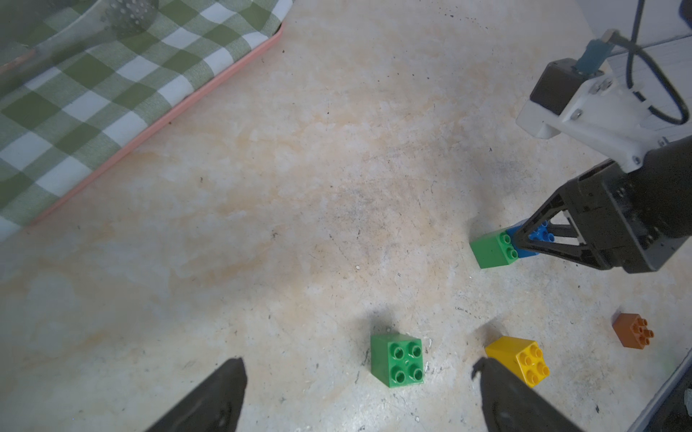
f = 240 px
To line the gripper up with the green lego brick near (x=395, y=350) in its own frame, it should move 3 cm to the right and 8 cm down.
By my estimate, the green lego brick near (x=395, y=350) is 19 cm from the camera.
